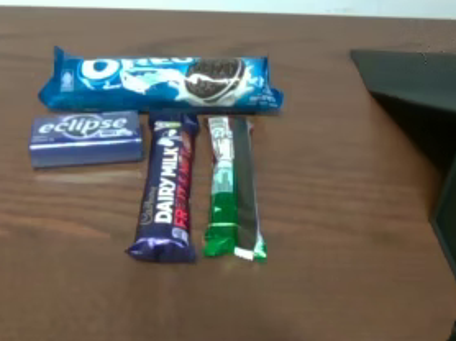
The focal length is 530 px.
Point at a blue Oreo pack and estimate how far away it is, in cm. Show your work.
Location: (191, 84)
Opposite edges: (50, 78), (276, 89)
Span in the image = √((276 − 50)² + (89 − 78)²) = 226 px
Real span ≈ 17.7 cm
Distance from the camera = focal length × real span / span in the image = 530 × 17.7 / 226 = 41.5 cm
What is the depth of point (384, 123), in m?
0.441
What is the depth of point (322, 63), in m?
0.523
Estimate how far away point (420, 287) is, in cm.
30.7
